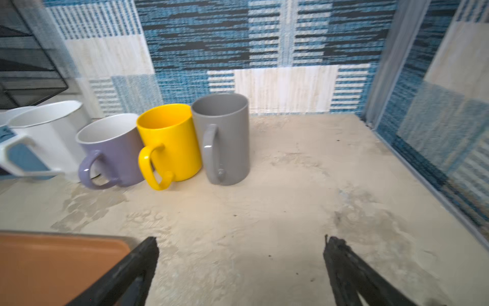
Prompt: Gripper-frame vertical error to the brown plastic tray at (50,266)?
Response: down by 10.7 centimeters

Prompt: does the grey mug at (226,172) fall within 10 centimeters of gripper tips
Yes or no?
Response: no

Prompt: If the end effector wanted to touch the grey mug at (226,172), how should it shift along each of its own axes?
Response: left by 1.9 centimeters / down by 5.3 centimeters / forward by 15.1 centimeters

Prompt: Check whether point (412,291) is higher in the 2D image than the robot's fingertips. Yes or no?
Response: no

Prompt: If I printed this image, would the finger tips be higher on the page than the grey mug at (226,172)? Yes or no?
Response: no

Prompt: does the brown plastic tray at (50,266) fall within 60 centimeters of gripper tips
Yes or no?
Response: yes

